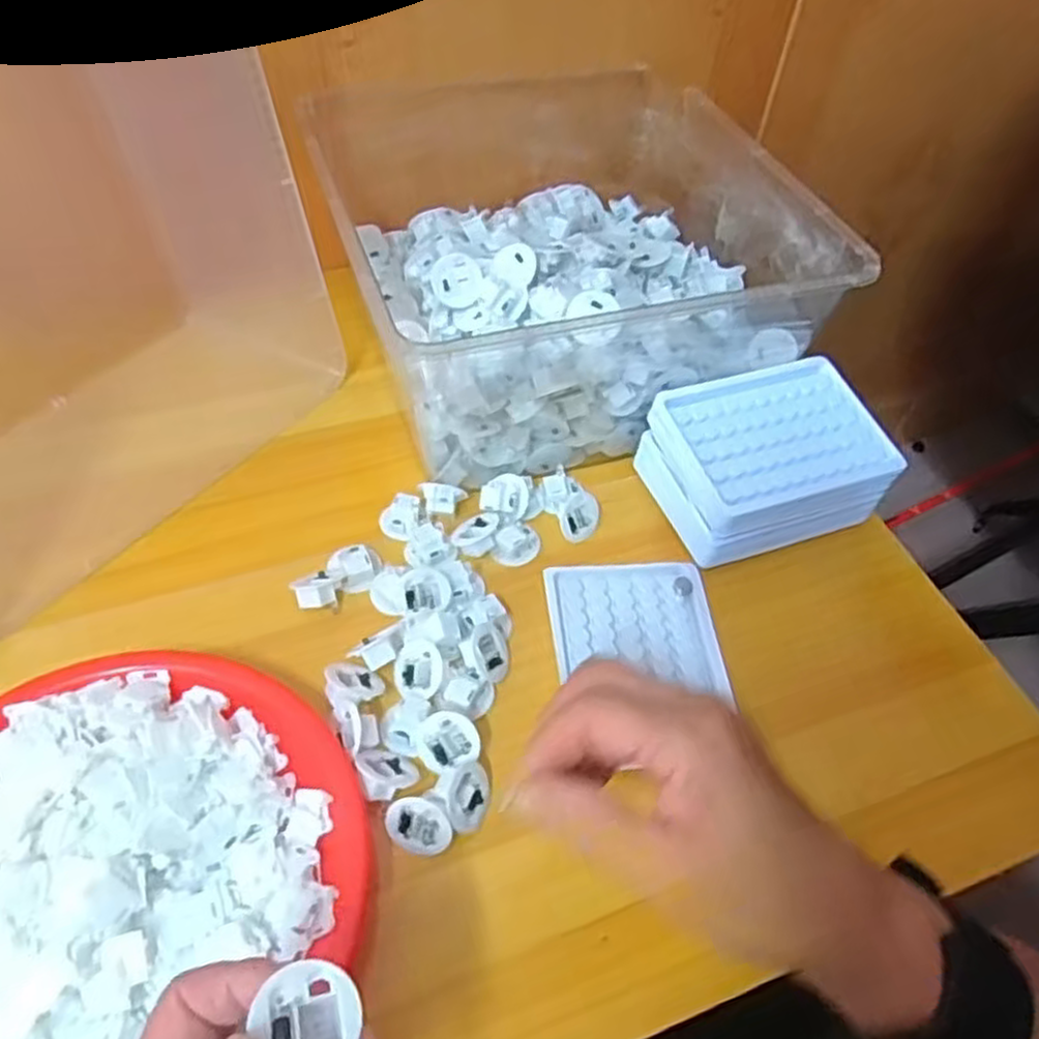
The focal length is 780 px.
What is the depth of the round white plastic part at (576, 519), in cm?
50.6
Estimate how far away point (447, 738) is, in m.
0.401
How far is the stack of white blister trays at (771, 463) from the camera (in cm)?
50.8
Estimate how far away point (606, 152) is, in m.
0.508
